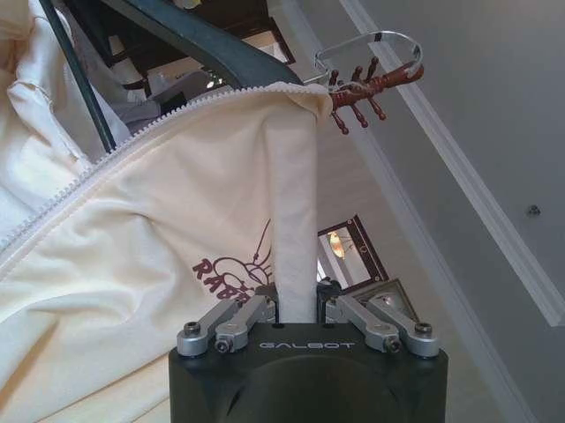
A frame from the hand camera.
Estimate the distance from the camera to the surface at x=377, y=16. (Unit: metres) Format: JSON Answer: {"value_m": 3.27}
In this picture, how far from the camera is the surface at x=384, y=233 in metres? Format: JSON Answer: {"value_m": 3.69}
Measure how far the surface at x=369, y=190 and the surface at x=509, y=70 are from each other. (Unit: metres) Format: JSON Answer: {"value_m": 1.93}
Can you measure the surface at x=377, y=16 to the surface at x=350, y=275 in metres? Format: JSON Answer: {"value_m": 2.53}
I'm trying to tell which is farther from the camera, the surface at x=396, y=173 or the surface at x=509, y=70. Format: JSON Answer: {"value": "surface at x=396, y=173"}
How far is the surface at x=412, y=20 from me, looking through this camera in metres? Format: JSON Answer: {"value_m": 2.81}
